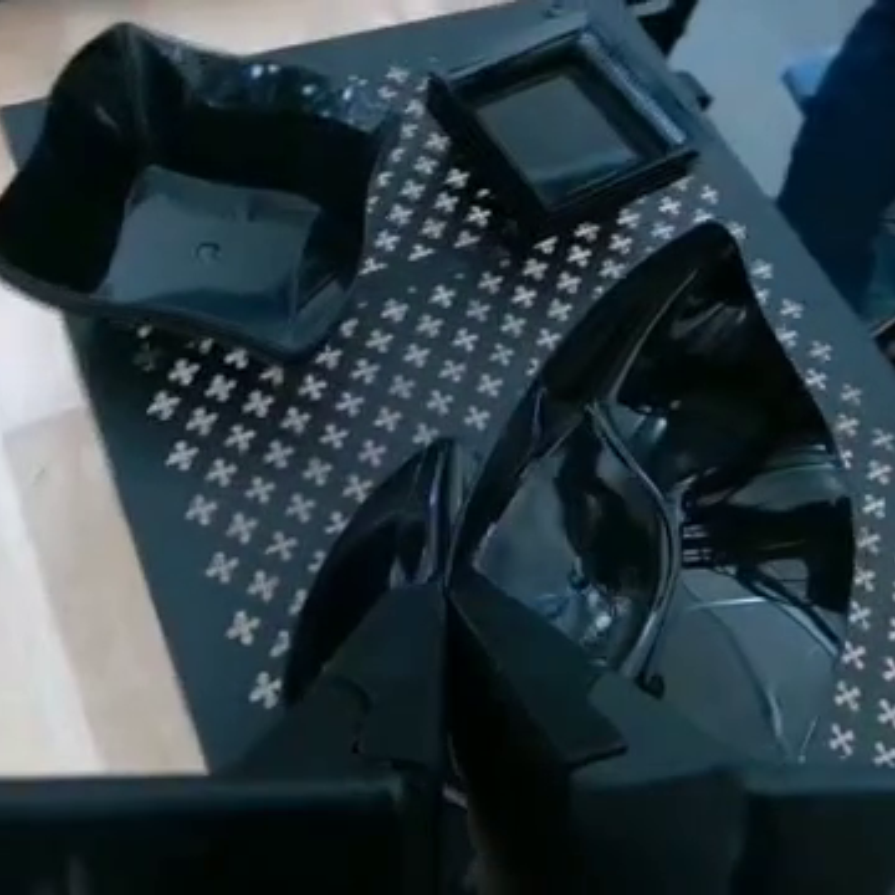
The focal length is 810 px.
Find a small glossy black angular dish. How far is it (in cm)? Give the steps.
Position in the image: (175, 222)
Endpoints: (32, 152), (363, 235)
Span in the image = sqrt((363 - 32)^2 + (235 - 152)^2) = 341 px
Physical span: about 8.6 cm
Depth = focal length * physical span / span in the image = 810 * 8.6 / 341 = 20.4 cm
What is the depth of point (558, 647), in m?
0.079
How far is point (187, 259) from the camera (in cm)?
22.1
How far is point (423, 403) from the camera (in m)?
0.226
